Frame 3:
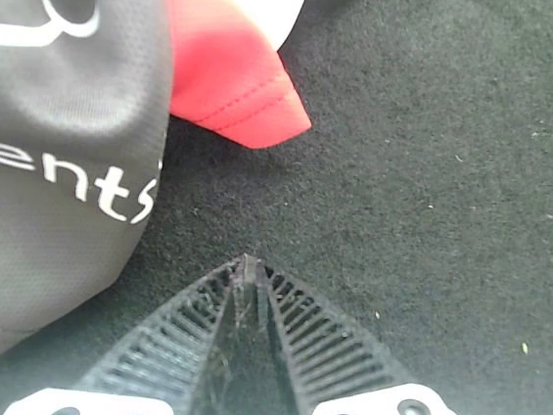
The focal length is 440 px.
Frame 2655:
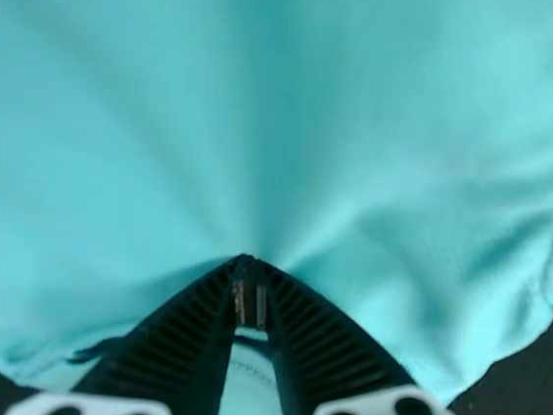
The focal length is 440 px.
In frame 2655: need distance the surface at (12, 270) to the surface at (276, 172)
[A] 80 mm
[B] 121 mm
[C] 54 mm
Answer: [A]
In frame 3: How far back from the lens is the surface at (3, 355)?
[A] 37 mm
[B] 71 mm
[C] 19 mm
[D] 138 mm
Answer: [D]
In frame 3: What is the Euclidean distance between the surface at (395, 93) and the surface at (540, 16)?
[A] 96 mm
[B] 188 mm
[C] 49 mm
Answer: [C]
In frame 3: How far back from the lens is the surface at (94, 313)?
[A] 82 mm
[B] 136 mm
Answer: [B]
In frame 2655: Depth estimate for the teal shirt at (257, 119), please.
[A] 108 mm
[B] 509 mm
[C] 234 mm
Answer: [A]
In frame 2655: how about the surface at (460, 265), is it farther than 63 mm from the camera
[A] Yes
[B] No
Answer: [A]
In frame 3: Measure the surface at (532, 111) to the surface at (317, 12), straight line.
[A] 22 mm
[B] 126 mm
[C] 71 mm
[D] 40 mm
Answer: [C]
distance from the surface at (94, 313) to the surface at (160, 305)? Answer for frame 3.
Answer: 21 mm
